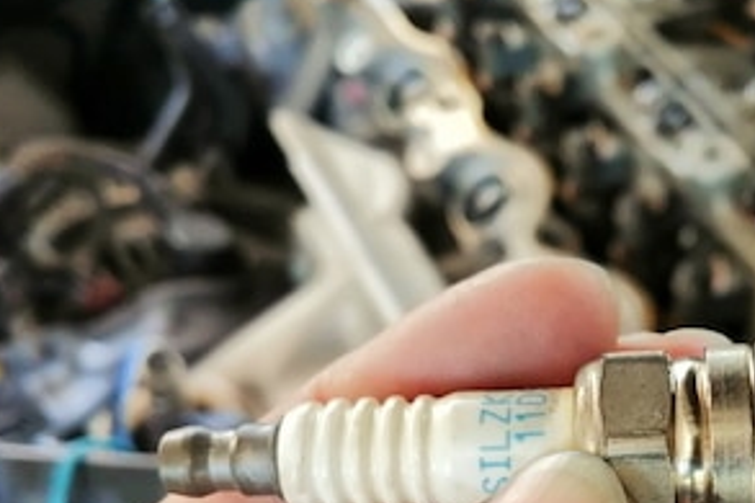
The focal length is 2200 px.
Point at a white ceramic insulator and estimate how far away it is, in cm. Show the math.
Position in the image: (416, 450)
Edges: (279, 470), (573, 426)
Span in pixels = sqrt((573 - 279)^2 + (470 - 426)^2) = 297 px
Real span ≈ 2.4 cm
Depth = focal length * real span / span in pixels = 2200 * 2.4 / 297 = 17.8 cm
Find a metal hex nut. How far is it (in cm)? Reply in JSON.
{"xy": [637, 429], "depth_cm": 17.3}
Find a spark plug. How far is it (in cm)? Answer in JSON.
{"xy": [694, 437], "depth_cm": 17.2}
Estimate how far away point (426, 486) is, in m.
0.176
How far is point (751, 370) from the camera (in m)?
0.173
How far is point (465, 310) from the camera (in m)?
0.202
